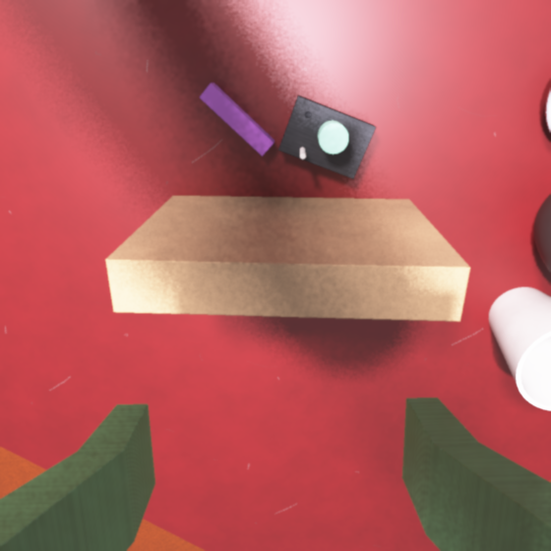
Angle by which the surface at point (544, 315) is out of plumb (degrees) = 8
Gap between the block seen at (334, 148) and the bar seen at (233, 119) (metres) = 0.006
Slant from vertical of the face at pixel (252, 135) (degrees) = 90
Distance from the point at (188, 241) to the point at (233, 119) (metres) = 0.129
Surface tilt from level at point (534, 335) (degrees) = 84
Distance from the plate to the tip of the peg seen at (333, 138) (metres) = 0.022
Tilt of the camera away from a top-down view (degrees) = 24
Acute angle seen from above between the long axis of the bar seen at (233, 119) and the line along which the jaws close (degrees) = 43
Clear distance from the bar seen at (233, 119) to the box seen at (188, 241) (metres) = 0.039
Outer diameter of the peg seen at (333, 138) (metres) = 0.022
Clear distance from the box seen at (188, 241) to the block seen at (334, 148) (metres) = 0.021
